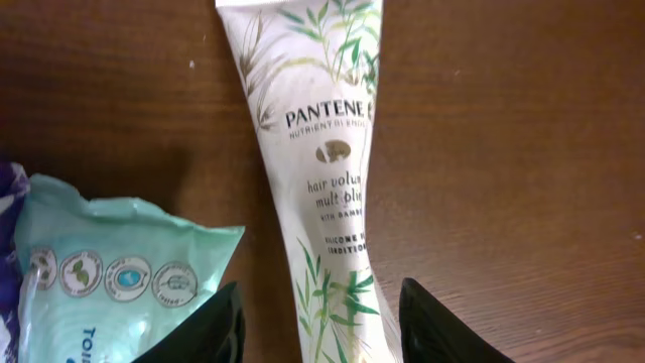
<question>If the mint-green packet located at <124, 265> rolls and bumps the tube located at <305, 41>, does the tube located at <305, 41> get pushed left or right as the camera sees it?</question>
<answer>Right.</answer>
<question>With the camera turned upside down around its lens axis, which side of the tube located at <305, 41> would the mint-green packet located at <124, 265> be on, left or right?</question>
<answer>Right.</answer>
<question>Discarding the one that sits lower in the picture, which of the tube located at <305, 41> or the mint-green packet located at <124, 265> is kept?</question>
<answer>The tube.</answer>
